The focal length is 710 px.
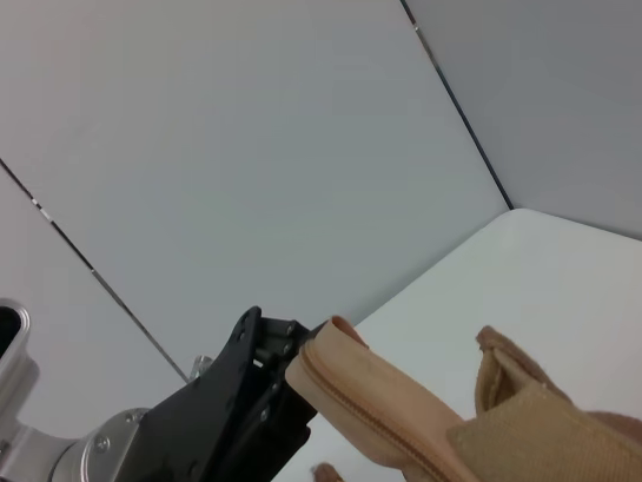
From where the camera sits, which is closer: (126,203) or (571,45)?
(571,45)

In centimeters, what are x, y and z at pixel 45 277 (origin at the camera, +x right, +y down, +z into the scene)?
(-26.2, 3.5, 69.2)

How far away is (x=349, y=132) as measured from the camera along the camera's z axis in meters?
0.741

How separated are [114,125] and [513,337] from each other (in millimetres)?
407

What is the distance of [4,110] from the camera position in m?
0.643

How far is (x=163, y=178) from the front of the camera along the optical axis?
0.699 meters

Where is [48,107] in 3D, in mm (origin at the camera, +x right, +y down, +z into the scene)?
(-243, -119, 653)

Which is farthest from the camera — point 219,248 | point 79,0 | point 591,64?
point 219,248

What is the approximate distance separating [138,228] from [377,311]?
0.263 meters

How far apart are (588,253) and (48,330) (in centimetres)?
51.4

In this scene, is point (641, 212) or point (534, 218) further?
point (534, 218)

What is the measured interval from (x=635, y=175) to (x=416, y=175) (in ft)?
0.843

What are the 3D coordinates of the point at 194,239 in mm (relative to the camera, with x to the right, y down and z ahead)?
(-127, -1, 724)

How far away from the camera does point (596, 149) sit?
1.931ft

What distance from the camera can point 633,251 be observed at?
0.604 m

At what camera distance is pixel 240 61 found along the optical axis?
0.691 m

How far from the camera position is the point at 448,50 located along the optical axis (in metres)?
0.706

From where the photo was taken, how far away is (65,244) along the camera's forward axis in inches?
27.16

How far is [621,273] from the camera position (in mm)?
587

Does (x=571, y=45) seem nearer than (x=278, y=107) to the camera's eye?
Yes

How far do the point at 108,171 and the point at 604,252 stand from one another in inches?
18.08

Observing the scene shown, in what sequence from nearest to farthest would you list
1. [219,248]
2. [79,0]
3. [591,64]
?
[591,64], [79,0], [219,248]

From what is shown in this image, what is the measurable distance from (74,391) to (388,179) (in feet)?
1.276
